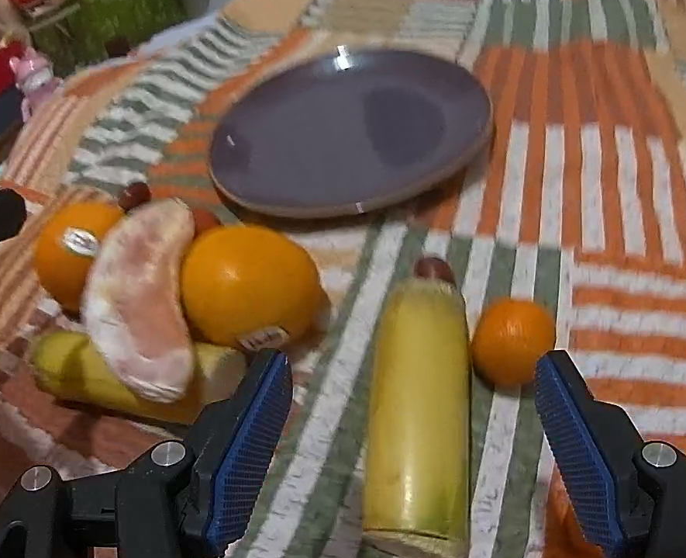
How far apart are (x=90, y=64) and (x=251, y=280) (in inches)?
62.60

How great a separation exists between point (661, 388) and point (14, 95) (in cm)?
122.6

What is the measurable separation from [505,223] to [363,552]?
18.4 centimetres

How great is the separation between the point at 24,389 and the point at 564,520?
269mm

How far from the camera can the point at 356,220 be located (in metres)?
0.261

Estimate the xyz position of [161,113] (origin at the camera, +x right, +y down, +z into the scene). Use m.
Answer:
(-0.164, -0.141, 0.385)

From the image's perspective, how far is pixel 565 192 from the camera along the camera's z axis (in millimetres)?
257

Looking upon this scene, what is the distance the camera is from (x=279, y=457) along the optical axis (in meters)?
0.178

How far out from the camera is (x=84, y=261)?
229 mm

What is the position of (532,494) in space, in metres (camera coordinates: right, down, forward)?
(0.070, 0.085, 0.162)

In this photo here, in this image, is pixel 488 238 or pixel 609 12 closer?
pixel 488 238

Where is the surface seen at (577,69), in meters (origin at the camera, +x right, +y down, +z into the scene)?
(0.201, -0.182, 0.353)

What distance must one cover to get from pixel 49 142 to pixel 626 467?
50.6cm

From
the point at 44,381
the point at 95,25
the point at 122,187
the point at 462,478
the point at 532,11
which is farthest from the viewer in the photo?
the point at 95,25

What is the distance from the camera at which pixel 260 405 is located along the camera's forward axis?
0.091 metres

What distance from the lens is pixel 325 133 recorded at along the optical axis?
0.325m

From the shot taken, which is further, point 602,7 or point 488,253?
point 602,7

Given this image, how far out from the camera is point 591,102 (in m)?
0.298

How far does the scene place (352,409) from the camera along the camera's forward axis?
0.626 feet

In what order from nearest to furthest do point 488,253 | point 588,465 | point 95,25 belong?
point 588,465 < point 488,253 < point 95,25

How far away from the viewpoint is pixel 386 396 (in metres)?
0.171

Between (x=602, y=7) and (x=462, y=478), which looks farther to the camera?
(x=602, y=7)

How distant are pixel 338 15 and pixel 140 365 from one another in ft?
1.600
